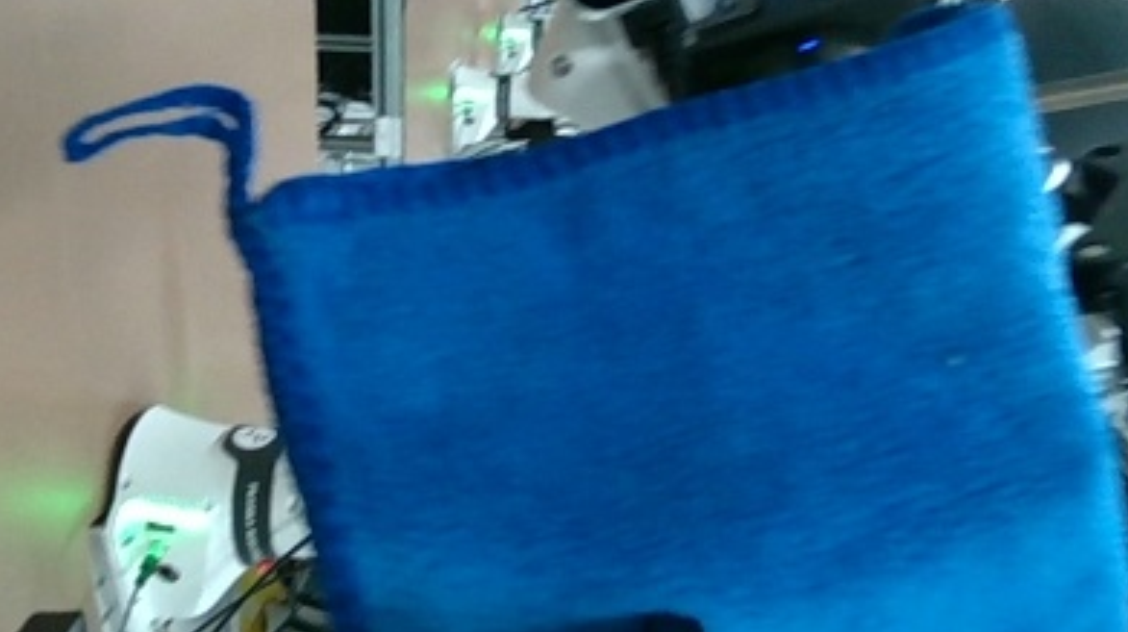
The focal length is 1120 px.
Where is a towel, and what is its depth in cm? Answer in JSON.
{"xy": [688, 434], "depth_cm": 15.3}
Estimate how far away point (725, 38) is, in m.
0.31
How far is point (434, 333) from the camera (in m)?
0.15
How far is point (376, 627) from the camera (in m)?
0.15
